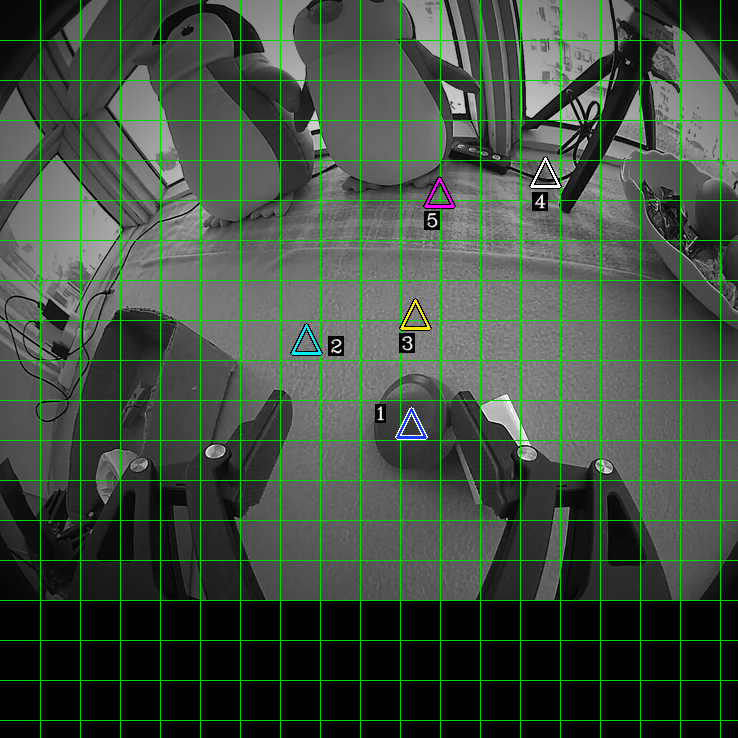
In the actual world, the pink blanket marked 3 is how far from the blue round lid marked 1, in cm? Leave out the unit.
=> 8.2
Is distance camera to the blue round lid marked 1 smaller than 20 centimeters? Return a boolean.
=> true
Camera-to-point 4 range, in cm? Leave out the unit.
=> 21.9
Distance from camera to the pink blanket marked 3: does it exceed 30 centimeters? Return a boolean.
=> false
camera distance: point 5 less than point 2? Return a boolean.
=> false
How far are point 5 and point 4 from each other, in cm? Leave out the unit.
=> 11.8
